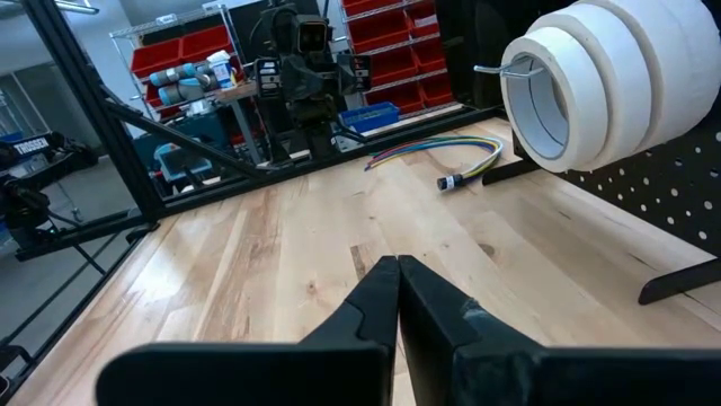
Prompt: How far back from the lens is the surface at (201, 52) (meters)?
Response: 4.06 meters.

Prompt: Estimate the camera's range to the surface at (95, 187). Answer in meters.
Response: 4.36 meters.

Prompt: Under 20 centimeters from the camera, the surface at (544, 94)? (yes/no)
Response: No.

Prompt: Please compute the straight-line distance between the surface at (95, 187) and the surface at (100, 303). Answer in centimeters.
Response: 484 centimeters.

